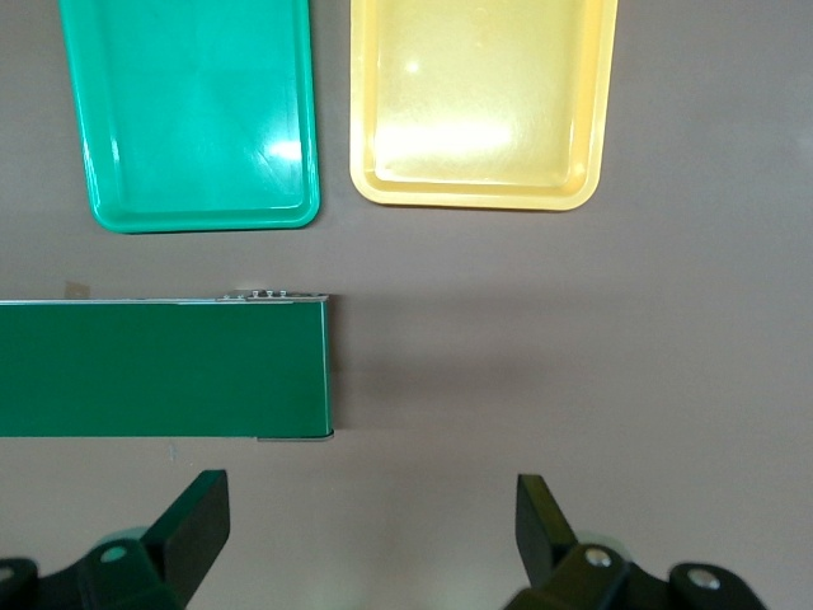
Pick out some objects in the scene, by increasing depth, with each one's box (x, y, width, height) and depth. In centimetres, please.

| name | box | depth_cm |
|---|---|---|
| green plastic tray | [0, 295, 332, 145] | 51.9 |
| yellow plastic tray | [351, 0, 266, 211] | 52.8 |
| green plastic tray | [60, 0, 260, 233] | 53.4 |

